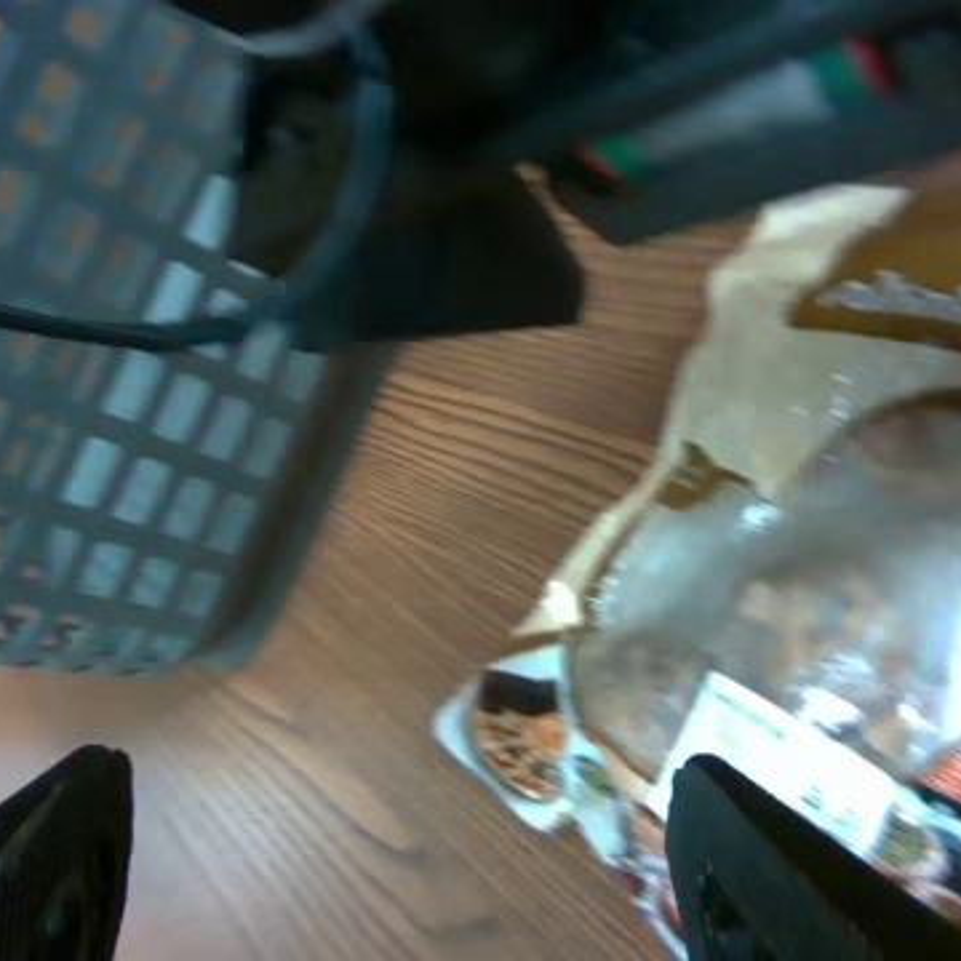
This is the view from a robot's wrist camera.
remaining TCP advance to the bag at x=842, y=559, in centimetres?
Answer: 12.1 cm
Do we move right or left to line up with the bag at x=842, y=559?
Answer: right
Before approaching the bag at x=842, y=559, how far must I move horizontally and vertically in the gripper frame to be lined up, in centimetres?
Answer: 11.1 cm to the right / 4.0 cm down
